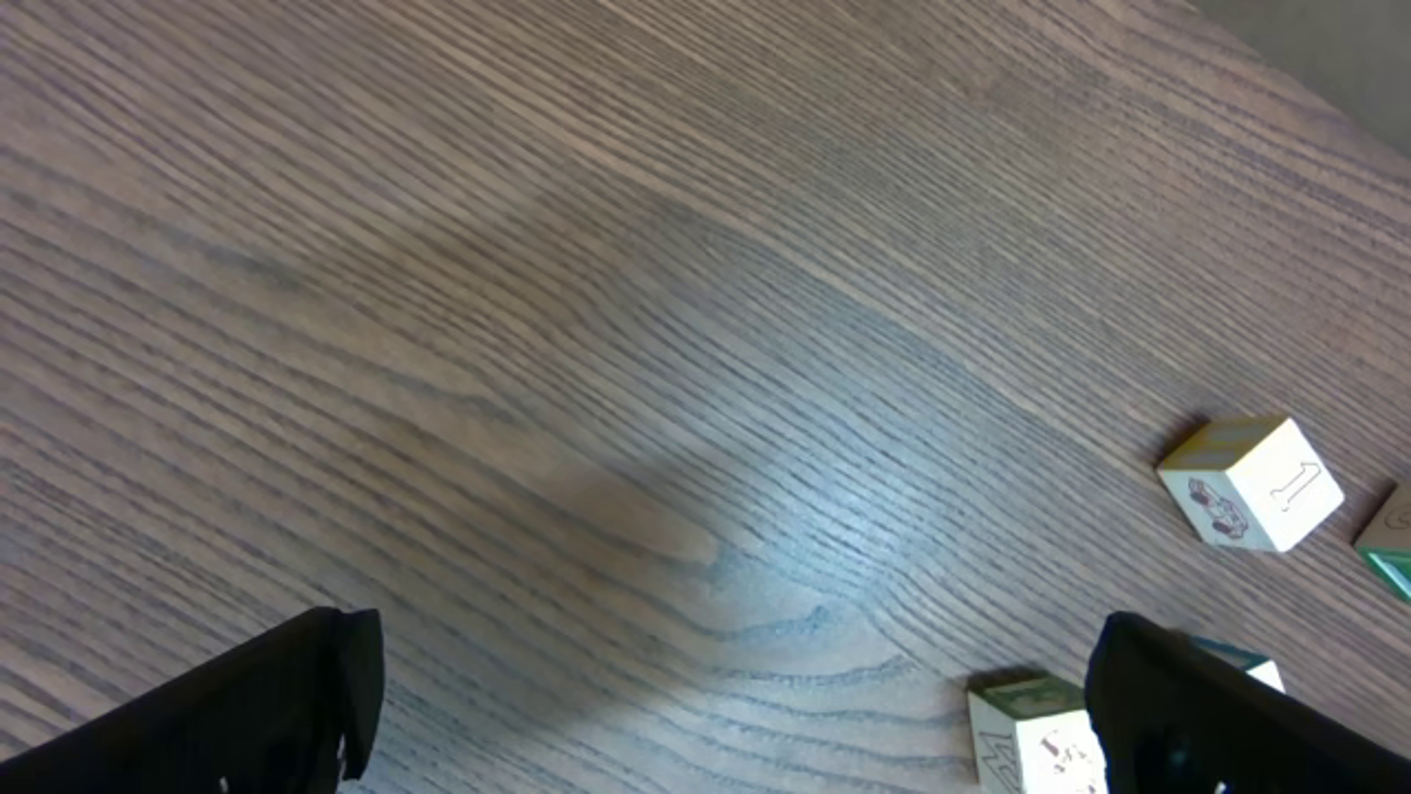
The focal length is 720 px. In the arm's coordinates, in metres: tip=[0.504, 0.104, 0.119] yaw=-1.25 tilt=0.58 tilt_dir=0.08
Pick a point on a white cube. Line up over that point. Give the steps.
White cube: pixel (1246, 477)
Where the gripper would land: (644, 554)
Offset right in the picture ≈ 0.177 m
Offset up in the picture ≈ 0.025 m
Picture right, in the arm's axes = (cos(yaw), sin(yaw)) = (cos(-1.25), sin(-1.25)) = (0.315, -0.949)
Picture up, in the arm's axes = (-sin(yaw), cos(yaw)) = (0.949, 0.315)
Move = offset right × picture right + offset up × picture up = 0.177 × (0.315, -0.949) + 0.025 × (0.949, 0.315) = (0.079, -0.160) m
Goal = tip + move = (0.504, 0.104) + (0.079, -0.160) = (0.583, -0.056) m
Distance to move = √(0.079² + (-0.160)²) = 0.178 m
Lined up before moving (within 0.02 m)? 0.178 ≥ 0.02, so no
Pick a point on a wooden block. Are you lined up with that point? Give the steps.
Wooden block: pixel (1374, 539)
Where the gripper would land: (644, 554)
Offset right in the picture ≈ 0.250 m
Offset up in the picture ≈ 0.003 m
Picture right, in the arm's axes = (cos(yaw), sin(yaw)) = (cos(-1.25), sin(-1.25)) = (0.315, -0.949)
Picture up, in the arm's axes = (-sin(yaw), cos(yaw)) = (0.949, 0.315)
Move = offset right × picture right + offset up × picture up = 0.250 × (0.315, -0.949) + 0.003 × (0.949, 0.315) = (0.082, -0.236) m
Goal = tip + move = (0.504, 0.104) + (0.082, -0.236) = (0.586, -0.132) m
Distance to move = √(0.082² + (-0.236)²) = 0.250 m
Lined up (within 0.02 m)? 0.250 ≥ 0.02, so no
